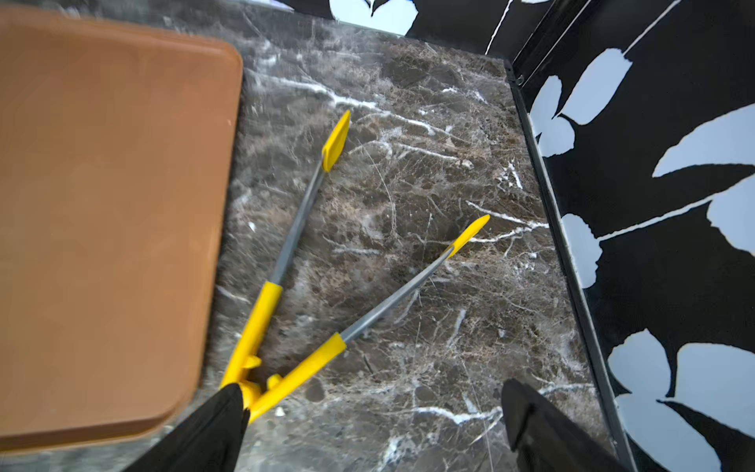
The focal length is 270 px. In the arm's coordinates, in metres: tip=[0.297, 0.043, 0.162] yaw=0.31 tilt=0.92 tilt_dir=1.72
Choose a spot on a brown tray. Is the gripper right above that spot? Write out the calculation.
Brown tray: at (119, 99)
Going straight down, the gripper lands at: (338, 383)
Offset right in the picture ~ -0.244 m
Offset up in the picture ~ 0.243 m
Picture right, in the arm's axes = (cos(yaw), sin(yaw)) = (cos(0.31), sin(0.31)) = (0.952, 0.305)
Picture up, in the arm's axes = (-sin(yaw), cos(yaw)) = (-0.305, 0.952)
Move = offset right * picture right + offset up * picture up = -0.244 * (0.952, 0.305) + 0.243 * (-0.305, 0.952) = (-0.306, 0.157) m
Goal = tip + move = (0.297, 0.043) + (-0.306, 0.157) = (-0.009, 0.200) m
Distance to move = sqrt((-0.306)**2 + 0.157**2) = 0.344 m
Lined up (within 0.02 m)? 0.344 >= 0.02, so no
